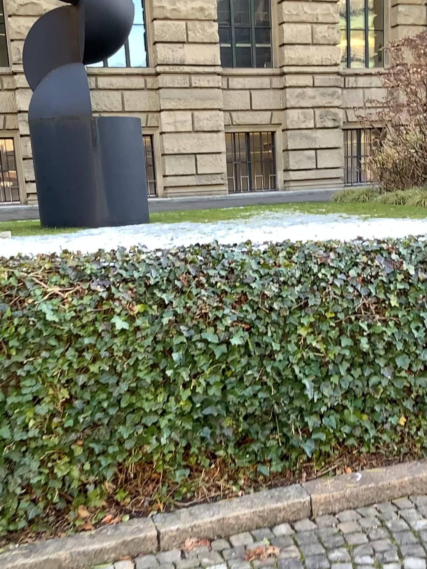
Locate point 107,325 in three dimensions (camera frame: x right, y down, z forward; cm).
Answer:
(-48, 19, 307)

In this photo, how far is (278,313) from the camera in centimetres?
333

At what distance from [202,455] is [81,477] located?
1.87 ft

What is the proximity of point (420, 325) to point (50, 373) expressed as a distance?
193cm

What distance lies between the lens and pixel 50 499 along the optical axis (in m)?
3.06

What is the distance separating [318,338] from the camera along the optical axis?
3378 millimetres

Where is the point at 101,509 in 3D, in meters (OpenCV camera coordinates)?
(-0.52, 1.04, 3.12)

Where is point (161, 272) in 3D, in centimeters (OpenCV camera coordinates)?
(-25, -6, 328)

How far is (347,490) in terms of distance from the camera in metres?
3.25

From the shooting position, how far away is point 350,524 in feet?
9.89

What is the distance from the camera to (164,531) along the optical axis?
119 inches

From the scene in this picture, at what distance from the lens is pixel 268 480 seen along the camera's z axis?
331 cm

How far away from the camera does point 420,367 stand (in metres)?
3.55

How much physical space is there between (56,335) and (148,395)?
501mm

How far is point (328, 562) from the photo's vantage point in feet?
9.01

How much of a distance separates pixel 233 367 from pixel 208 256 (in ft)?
2.01
